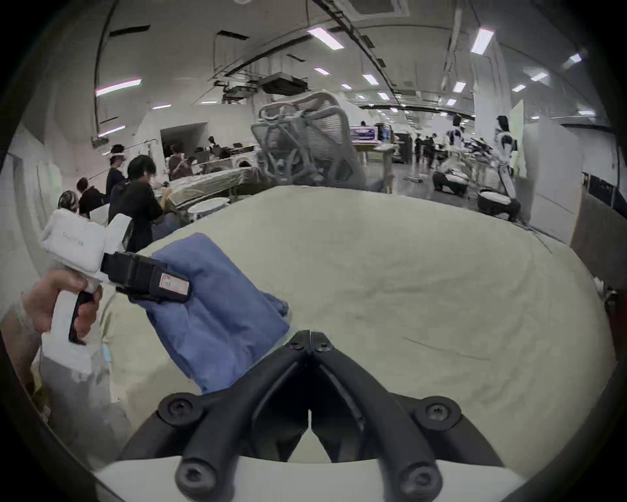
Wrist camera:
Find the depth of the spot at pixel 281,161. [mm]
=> About 1535 millimeters.
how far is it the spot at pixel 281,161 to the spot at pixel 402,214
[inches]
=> They're about 49.8 inches apart.
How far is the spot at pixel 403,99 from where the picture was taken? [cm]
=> The spot at pixel 403,99 sits about 479.6 centimeters away.
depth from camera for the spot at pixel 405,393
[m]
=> I'd say 0.164 meters.
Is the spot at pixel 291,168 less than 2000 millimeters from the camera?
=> Yes.
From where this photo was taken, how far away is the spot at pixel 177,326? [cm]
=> Roughly 15.6 centimeters from the viewpoint.
